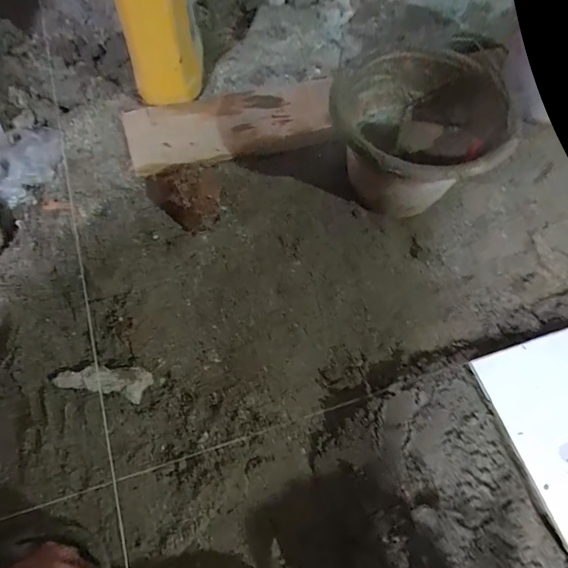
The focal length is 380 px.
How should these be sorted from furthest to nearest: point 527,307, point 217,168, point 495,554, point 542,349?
1. point 217,168
2. point 527,307
3. point 542,349
4. point 495,554

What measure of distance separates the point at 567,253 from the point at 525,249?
0.066m

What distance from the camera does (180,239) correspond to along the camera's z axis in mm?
612

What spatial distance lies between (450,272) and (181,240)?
16.92 inches

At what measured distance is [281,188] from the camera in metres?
0.662

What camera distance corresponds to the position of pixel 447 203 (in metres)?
0.650

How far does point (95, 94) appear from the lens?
71.9 cm

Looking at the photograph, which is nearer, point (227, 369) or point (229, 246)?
point (227, 369)

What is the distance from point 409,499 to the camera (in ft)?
1.395

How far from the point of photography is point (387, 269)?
60.0 centimetres

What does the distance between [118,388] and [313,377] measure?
25.4cm

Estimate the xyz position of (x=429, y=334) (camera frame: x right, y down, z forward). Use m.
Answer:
(0.207, 0.071, 0.547)

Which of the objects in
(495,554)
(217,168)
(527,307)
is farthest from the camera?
(217,168)

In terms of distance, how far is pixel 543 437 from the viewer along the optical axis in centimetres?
46.8

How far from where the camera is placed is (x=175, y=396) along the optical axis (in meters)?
0.502

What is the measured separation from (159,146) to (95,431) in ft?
1.544

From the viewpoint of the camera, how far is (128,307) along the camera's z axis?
0.536 meters

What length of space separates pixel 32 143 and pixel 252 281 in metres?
0.486

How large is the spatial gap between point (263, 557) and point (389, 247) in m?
0.452

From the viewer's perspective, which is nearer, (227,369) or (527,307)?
(227,369)

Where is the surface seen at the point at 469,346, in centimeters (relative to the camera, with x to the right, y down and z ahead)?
(25.9, 8.7, 53.7)

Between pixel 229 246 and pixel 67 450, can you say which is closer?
pixel 67 450

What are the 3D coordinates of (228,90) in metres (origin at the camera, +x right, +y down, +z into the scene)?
(-0.106, -0.371, 0.738)
